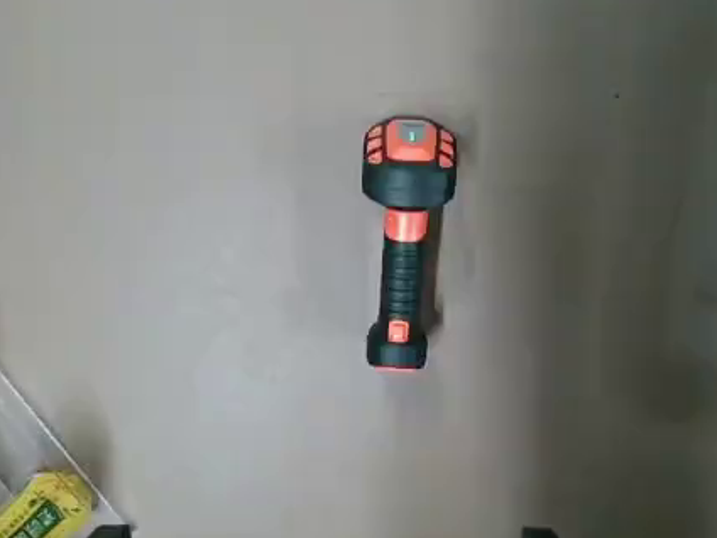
Need depth of the surface at <653, 351> from the camera. (in cm) Round it. Don't use digits. -> Fifty-six centimetres.
Could you estimate how far the surface at <699, 68> is from the camera in cm? Round it. Don't use digits. -> Fifty-three centimetres.
Can you tell if the surface at <70, 423> is more than 90 centimetres away from the camera? Reply YES or NO. -> NO.
Calculate the distance from the surface at <711, 48> to the surface at <70, 423>. (in cm) Round it. Don't use digits. -> Sixty-four centimetres.
Depth to the surface at <629, 115>, please. (in cm) Round it. Don't use digits. -> Fifty-four centimetres.
The surface at <548, 308> — depth in cm? Round it. Don't use digits. -> Fifty-six centimetres.
